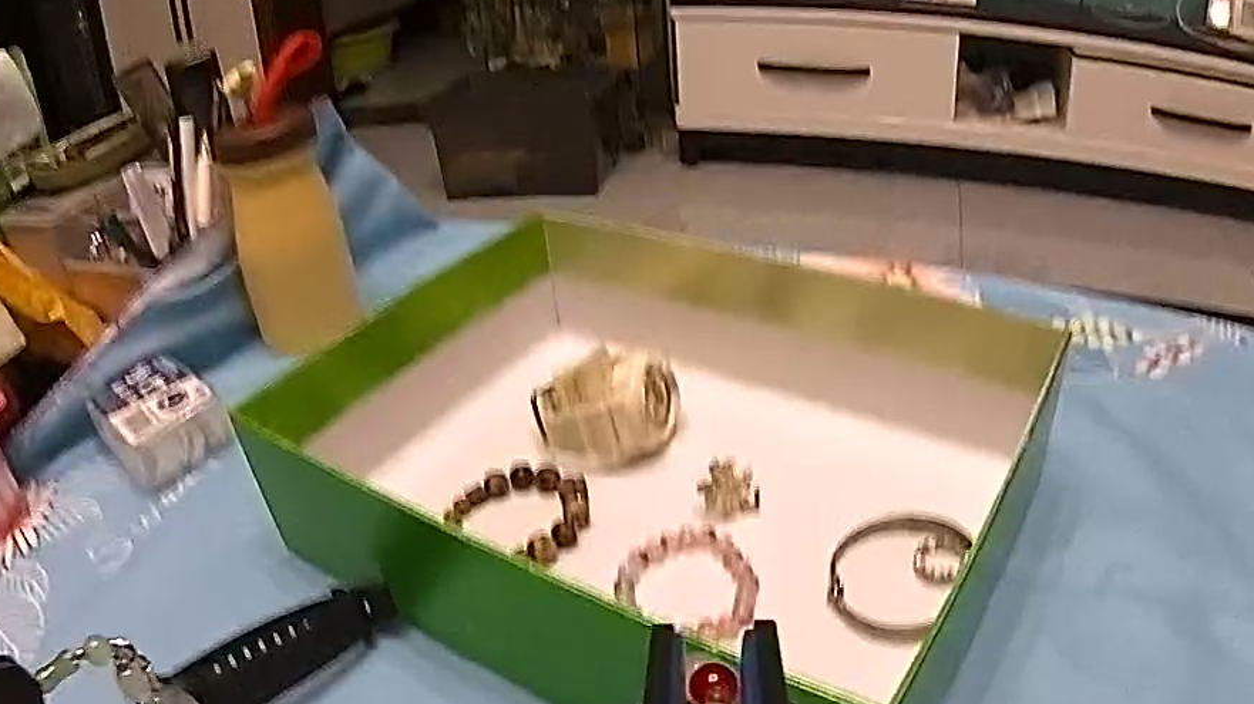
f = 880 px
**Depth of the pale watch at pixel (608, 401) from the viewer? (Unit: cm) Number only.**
37

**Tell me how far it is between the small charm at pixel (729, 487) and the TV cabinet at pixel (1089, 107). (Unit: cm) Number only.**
163

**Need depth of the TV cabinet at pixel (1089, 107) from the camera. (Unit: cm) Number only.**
163

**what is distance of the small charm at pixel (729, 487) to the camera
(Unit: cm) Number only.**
36

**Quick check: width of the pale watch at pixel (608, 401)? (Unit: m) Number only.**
0.07

